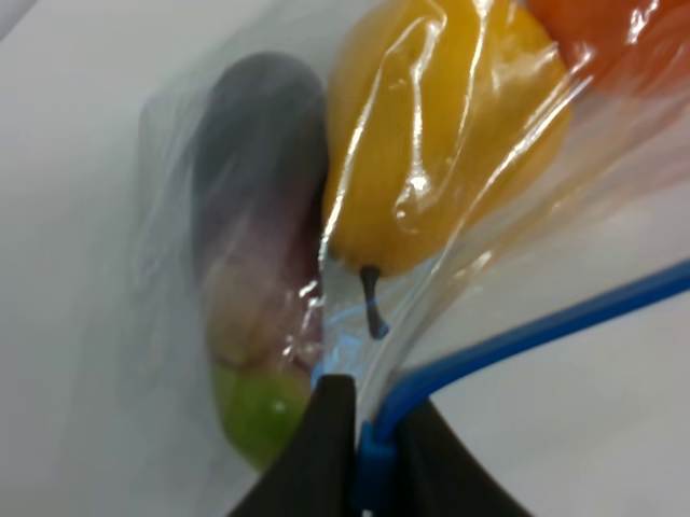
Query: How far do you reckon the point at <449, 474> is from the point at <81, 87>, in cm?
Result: 25.7
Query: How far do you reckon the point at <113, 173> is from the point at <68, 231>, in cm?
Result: 2.8
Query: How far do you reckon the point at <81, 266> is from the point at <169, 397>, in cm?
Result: 6.5
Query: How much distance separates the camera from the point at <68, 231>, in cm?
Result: 25.8
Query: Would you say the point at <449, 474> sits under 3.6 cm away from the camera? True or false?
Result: false
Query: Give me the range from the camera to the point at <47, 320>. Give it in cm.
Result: 24.6
